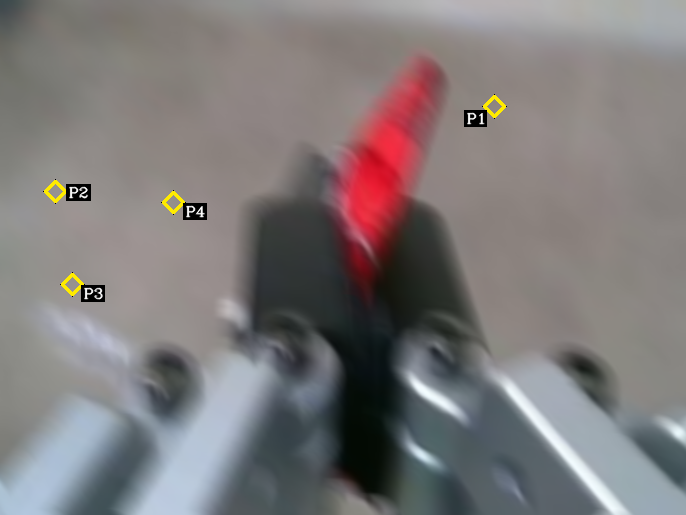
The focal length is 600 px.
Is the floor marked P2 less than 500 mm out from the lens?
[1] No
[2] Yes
1
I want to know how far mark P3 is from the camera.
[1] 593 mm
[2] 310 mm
1
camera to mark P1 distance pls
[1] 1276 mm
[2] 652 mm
2
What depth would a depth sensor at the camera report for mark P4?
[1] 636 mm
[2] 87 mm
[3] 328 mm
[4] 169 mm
1
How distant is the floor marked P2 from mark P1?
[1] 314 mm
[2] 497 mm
2
